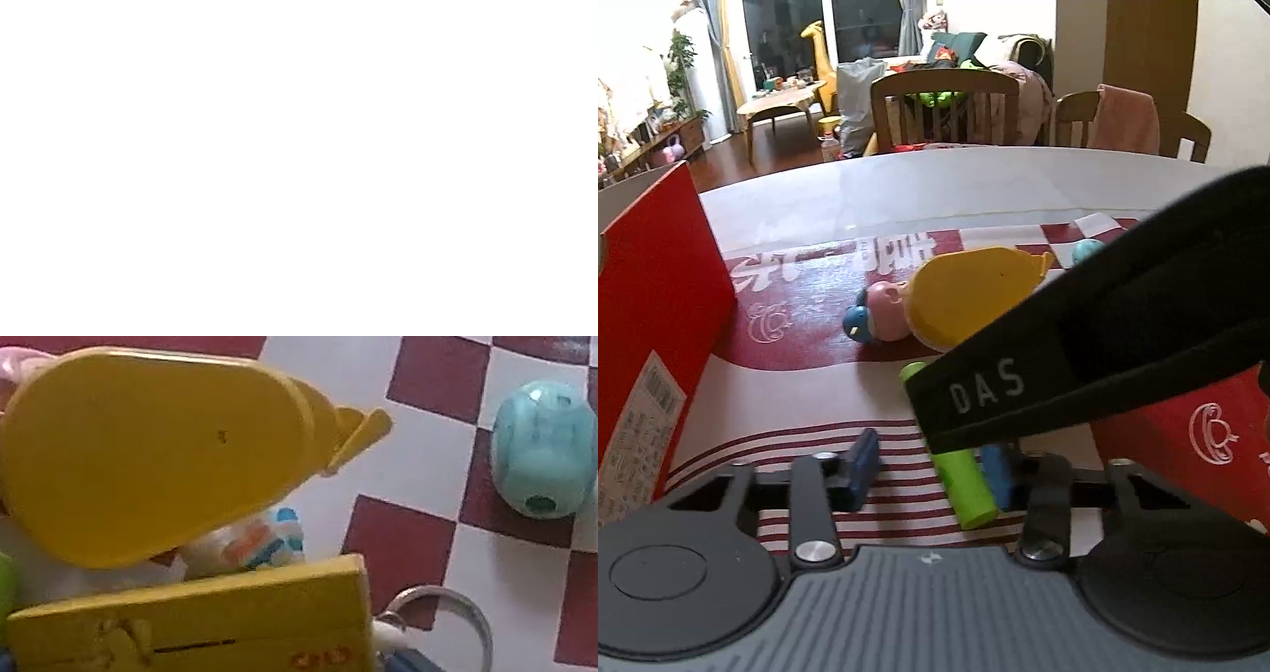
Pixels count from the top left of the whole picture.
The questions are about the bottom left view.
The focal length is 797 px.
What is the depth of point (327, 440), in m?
0.175
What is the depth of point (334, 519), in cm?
20.3
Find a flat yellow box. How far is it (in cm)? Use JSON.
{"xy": [202, 667], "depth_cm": 14.4}
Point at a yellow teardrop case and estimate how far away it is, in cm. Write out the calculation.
Pixel: (149, 454)
Edge pixels: (1, 499), (299, 379)
Size in the image = sqrt((299 - 1)^2 + (499 - 379)^2) = 321 px
Actual size: about 7.2 cm
Distance = focal length * actual size / size in the image = 797 * 7.2 / 321 = 17.9 cm
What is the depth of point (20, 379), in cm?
19.2
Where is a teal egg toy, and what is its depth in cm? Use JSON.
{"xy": [545, 449], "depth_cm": 18.9}
